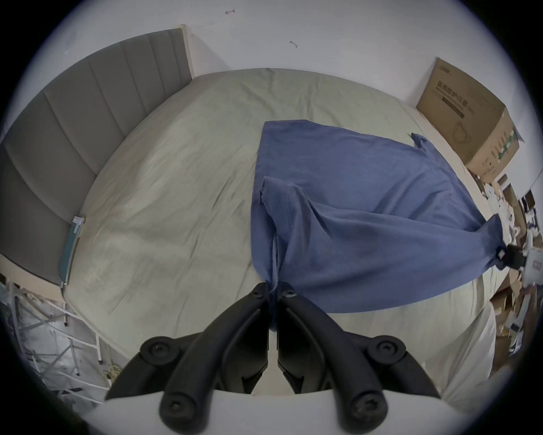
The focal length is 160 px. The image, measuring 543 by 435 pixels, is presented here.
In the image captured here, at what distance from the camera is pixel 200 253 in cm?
18.2

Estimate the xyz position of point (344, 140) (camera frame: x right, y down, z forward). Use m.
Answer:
(0.145, -0.155, 0.278)

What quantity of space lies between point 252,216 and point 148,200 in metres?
0.185

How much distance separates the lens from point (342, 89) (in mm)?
491

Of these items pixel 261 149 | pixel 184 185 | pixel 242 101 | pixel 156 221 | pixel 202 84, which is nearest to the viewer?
pixel 156 221

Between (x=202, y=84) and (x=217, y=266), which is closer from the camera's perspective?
(x=217, y=266)

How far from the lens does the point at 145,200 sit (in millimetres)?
218

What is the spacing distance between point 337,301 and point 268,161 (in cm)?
22.4

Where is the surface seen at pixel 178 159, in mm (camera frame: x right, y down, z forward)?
(-177, -111, 261)

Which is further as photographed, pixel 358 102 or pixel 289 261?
pixel 358 102

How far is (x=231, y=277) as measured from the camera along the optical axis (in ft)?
0.558

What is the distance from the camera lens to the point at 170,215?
0.673 feet

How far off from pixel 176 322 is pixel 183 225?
0.128 metres

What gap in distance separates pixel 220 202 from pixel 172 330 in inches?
7.12

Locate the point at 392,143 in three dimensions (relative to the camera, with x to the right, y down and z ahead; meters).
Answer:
(0.304, -0.187, 0.301)

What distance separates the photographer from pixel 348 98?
43.7cm

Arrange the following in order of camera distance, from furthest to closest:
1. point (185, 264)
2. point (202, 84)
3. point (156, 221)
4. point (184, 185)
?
point (202, 84), point (184, 185), point (156, 221), point (185, 264)

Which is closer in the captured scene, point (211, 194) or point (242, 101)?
point (211, 194)

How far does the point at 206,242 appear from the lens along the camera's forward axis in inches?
7.43

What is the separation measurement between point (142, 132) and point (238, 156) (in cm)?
37.3

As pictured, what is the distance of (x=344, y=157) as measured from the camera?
25.4 centimetres

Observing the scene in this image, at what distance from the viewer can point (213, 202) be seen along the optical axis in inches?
8.49

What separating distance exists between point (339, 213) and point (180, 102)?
0.622 m
